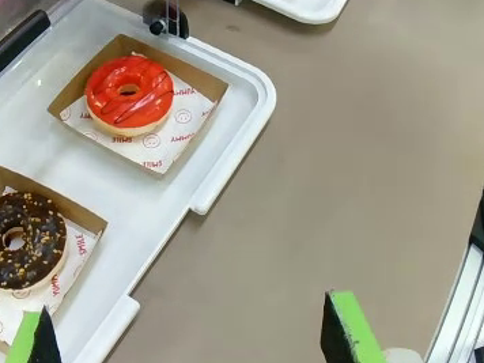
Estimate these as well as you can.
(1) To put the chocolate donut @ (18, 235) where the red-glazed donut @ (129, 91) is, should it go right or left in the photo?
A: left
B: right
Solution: B
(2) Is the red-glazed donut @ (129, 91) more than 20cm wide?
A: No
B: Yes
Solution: A
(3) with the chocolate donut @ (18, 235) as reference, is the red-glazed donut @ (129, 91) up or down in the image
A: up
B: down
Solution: A
